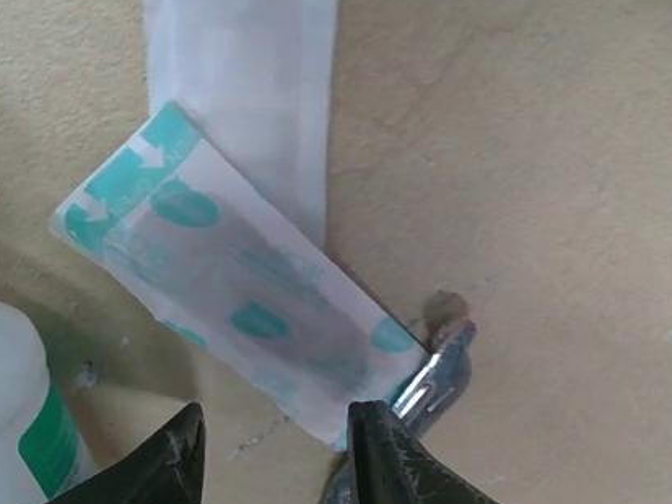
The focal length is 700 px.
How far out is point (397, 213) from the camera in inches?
5.66

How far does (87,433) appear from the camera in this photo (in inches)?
6.03

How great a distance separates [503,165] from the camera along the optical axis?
14.4cm

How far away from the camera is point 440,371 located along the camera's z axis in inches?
6.34

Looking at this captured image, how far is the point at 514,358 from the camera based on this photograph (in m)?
0.167

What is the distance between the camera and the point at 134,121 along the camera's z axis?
0.412 feet

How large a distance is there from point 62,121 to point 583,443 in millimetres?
149

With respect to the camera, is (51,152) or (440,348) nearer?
(51,152)

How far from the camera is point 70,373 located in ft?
0.477

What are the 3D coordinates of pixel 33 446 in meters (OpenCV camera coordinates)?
(-0.050, 0.032, 0.112)

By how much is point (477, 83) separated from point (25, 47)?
80 millimetres

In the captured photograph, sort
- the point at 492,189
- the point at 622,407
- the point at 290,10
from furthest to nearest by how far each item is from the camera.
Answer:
the point at 622,407, the point at 492,189, the point at 290,10

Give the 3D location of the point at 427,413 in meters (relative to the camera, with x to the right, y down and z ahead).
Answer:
(0.021, 0.038, 0.163)

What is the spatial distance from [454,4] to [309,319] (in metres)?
0.067

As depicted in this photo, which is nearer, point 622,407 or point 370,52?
point 370,52

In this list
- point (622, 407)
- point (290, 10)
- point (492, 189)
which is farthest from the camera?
point (622, 407)

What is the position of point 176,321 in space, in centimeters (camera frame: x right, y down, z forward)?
(-3.2, 1.4, 13.9)

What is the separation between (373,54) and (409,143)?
0.019 meters

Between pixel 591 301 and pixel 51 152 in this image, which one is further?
pixel 591 301

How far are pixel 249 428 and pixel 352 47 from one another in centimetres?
8.8

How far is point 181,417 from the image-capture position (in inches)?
5.30

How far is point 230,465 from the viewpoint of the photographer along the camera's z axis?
165 millimetres

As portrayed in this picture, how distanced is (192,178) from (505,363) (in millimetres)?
88
